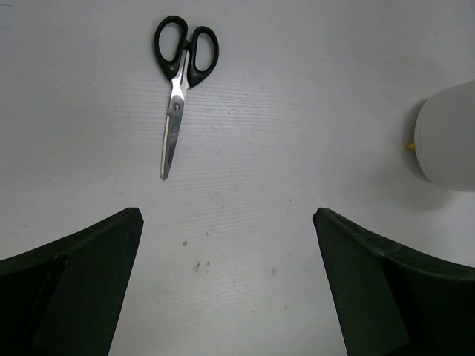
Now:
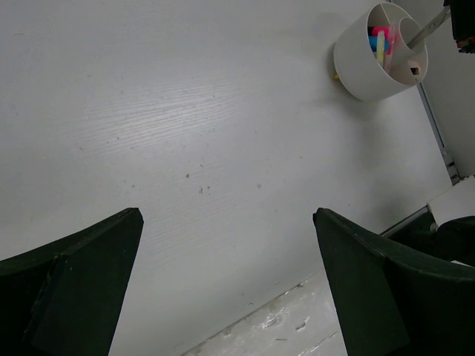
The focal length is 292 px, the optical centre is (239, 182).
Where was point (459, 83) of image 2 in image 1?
out of view
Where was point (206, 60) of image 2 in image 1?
[254, 94]
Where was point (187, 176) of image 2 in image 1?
[184, 243]
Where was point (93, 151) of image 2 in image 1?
[67, 188]
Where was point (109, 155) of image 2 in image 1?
[88, 197]
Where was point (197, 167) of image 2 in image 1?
[200, 234]
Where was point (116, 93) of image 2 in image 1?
[122, 114]
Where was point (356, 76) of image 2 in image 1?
[438, 160]
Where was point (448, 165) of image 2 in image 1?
out of view
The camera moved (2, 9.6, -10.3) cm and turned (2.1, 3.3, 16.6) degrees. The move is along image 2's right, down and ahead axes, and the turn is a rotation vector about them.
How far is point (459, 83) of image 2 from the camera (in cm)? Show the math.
Same point in image 1: out of view, so can't triangulate
Depth ≈ 64.5 cm
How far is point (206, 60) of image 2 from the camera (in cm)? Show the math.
Same point in image 1: (254, 94)
Lens distortion: small
Without the rotation = (254, 94) rotated by (-2.1, -3.3, -16.6) degrees = (213, 107)
Shift in y = 107 − 60 = 47 px
Pixels from centre = 107 − 182 = -75 px
Depth = (focal length × move down − pixels from centre × move ahead) / shift = (292 × 9.6 − (-75) × (-10.3)) / 47 = (2803.2 − 772.5) / 47 = 2030.7 / 47 = 43.2 cm
